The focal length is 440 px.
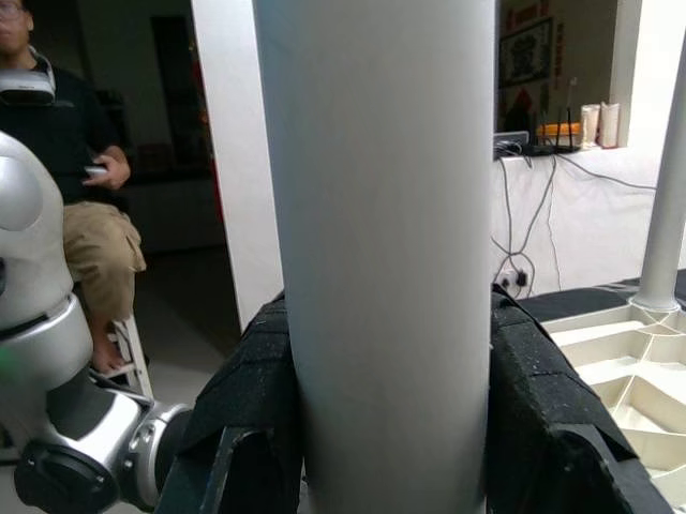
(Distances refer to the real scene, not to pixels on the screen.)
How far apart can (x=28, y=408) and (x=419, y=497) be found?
0.944 feet

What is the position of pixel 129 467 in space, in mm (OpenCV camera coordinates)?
(-136, 139, 280)

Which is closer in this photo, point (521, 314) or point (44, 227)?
point (521, 314)

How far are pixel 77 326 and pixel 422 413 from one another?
0.28 m

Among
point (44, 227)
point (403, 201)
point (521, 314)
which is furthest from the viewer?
point (44, 227)

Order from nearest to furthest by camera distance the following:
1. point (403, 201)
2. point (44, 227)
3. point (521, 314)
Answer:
point (403, 201) → point (521, 314) → point (44, 227)

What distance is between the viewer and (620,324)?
51.6cm

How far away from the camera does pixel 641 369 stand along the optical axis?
45.9 centimetres

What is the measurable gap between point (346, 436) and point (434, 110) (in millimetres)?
48

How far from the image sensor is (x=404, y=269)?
0.188 feet

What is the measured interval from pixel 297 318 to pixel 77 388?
0.914 ft

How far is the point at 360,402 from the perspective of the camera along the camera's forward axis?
62mm

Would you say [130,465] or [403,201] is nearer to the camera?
[403,201]

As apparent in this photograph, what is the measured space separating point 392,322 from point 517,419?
25mm

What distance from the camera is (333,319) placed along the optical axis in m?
0.06

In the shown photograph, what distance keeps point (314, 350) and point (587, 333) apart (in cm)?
52.4

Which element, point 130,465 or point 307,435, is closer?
point 307,435

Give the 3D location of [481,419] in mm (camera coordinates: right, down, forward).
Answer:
(22, 26, 68)

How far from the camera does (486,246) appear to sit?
0.215 ft

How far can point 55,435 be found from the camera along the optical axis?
0.27 metres

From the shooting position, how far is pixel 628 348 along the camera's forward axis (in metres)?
0.49

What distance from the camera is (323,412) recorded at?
6.7 centimetres

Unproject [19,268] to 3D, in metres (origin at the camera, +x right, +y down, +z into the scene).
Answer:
(-0.176, 0.010, 0.239)
